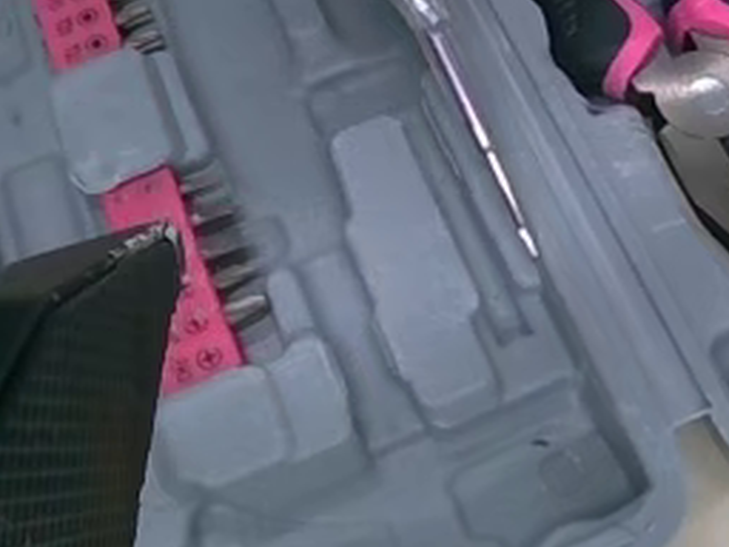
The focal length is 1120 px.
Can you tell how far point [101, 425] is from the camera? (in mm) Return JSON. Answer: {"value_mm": 84}
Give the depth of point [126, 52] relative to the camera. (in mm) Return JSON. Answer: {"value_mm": 253}
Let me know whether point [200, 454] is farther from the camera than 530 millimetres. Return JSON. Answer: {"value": false}
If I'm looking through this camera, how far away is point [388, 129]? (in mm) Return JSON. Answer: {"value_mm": 241}
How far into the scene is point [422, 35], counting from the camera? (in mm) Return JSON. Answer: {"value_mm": 226}
